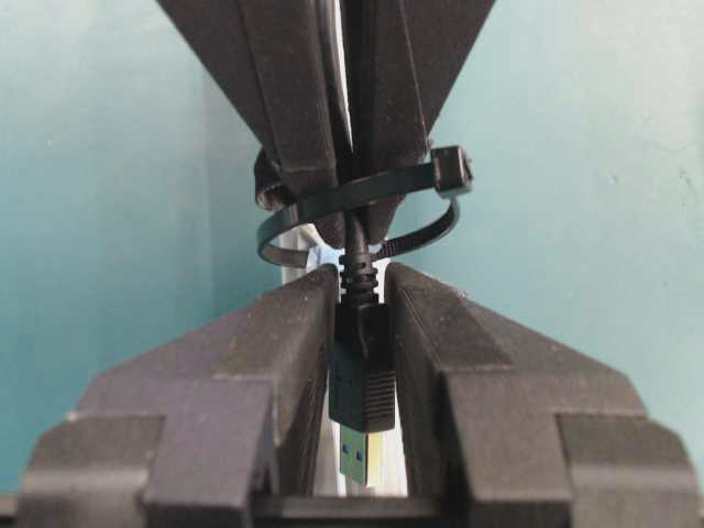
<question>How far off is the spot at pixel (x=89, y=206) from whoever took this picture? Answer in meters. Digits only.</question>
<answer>0.218</answer>
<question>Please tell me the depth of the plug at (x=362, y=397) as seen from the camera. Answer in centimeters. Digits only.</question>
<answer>15.3</answer>
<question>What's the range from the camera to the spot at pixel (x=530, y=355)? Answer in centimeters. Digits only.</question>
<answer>8.6</answer>
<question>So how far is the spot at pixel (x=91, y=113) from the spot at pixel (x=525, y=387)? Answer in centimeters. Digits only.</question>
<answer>18.8</answer>
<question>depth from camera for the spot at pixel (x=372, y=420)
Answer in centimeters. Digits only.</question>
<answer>15.3</answer>
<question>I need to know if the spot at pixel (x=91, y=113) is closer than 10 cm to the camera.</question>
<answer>No</answer>
